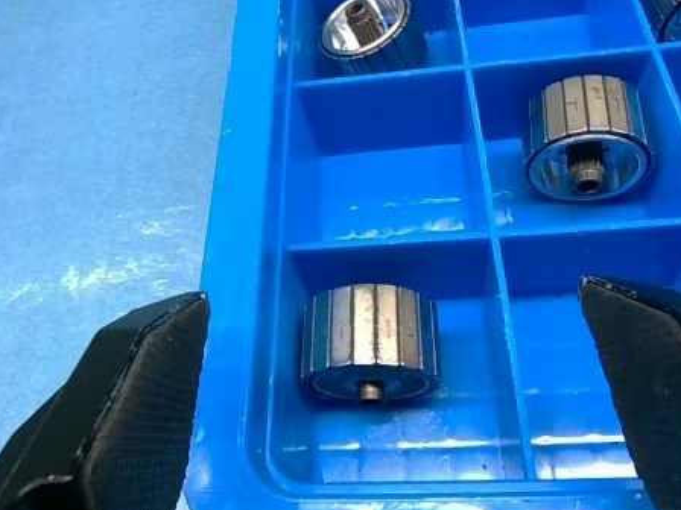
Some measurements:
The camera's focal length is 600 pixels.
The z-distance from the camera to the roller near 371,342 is 14 cm.
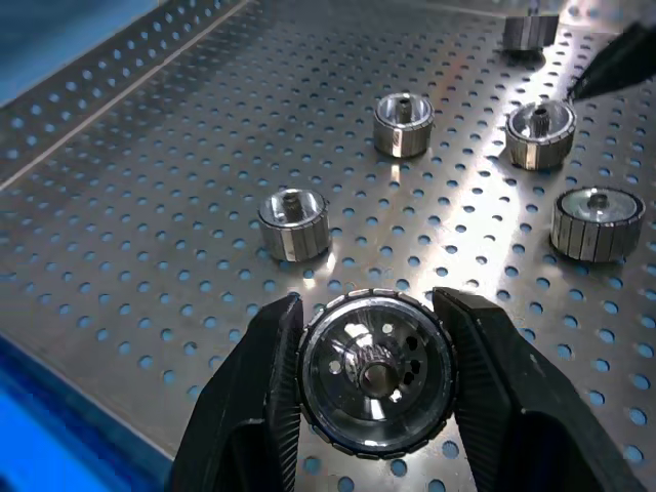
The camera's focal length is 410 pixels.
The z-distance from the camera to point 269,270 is 23 cm.
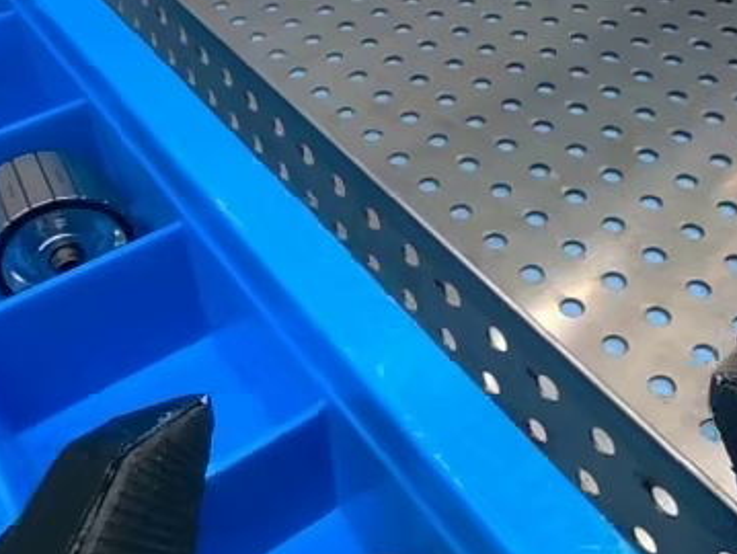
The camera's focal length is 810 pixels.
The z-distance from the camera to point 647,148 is 26 cm.
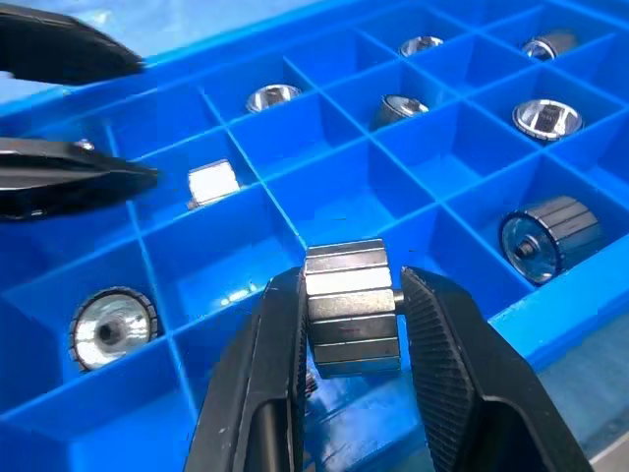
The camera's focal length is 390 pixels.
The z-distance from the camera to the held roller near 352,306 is 10 cm.
